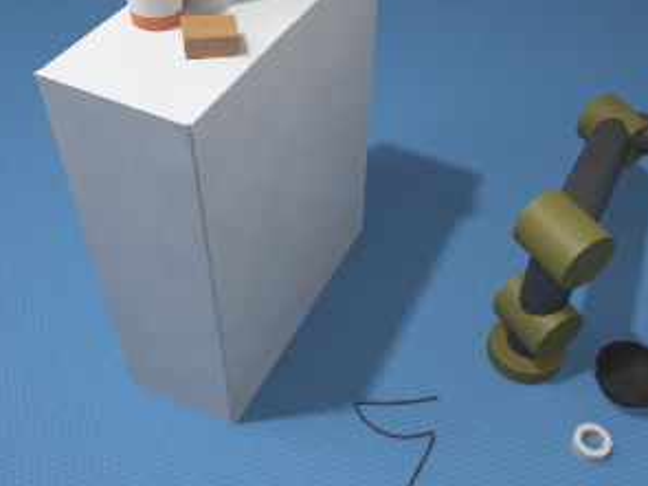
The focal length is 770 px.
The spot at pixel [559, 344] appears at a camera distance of 104.5 cm.
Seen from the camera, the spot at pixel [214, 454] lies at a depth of 101.6 cm.
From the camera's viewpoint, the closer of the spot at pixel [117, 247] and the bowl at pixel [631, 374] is the spot at pixel [117, 247].
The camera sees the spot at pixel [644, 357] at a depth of 109.1 cm.
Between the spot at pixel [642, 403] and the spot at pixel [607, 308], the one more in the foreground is the spot at pixel [642, 403].
